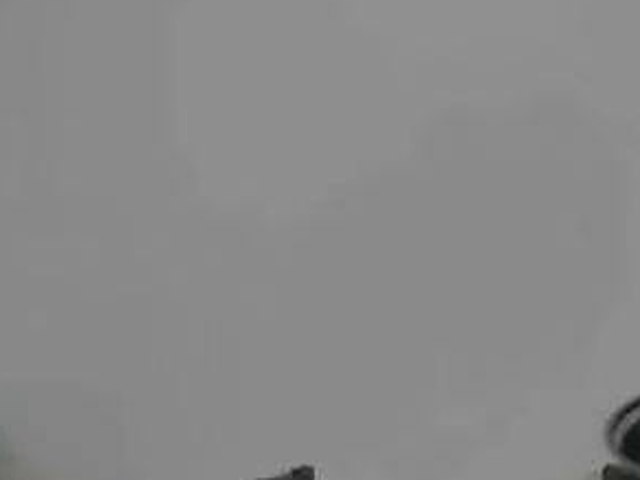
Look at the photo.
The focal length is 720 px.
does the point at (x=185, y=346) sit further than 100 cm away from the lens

Nope.

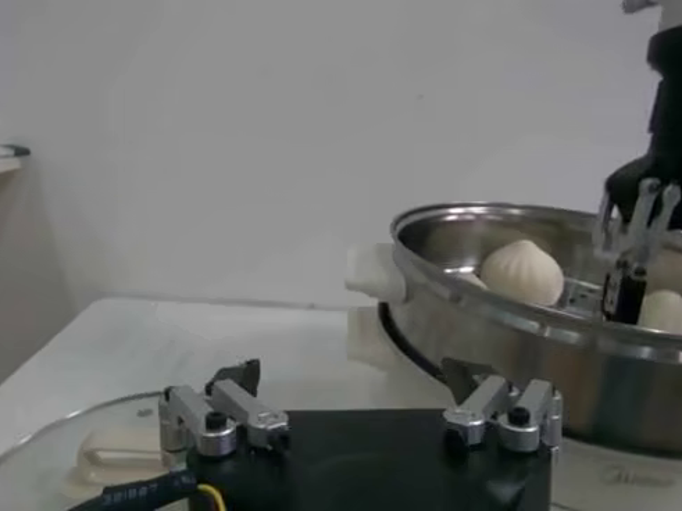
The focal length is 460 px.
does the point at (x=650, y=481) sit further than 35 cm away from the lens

Nope.

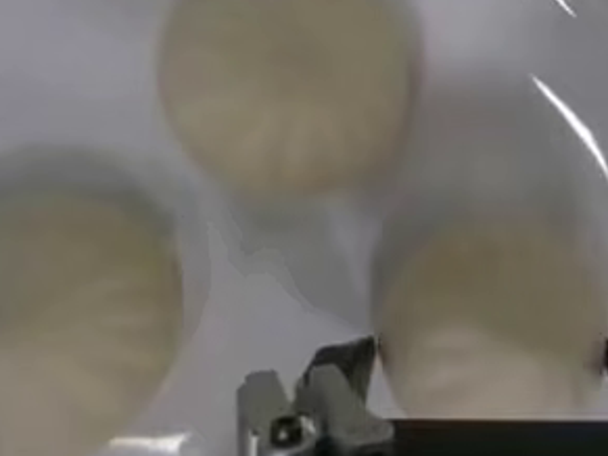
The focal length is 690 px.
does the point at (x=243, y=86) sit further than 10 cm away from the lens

Yep.

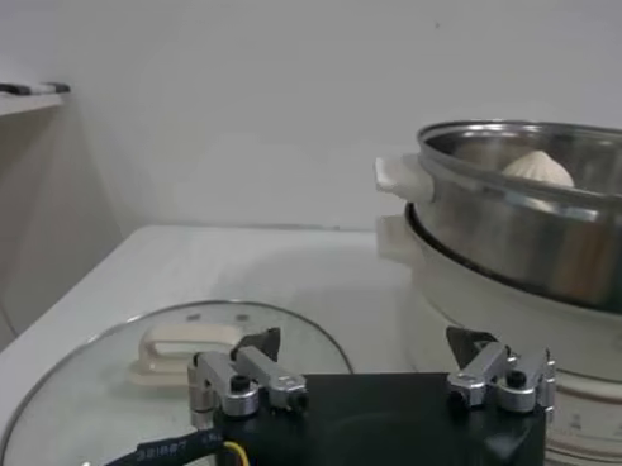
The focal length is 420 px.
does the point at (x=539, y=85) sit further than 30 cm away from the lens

Yep.

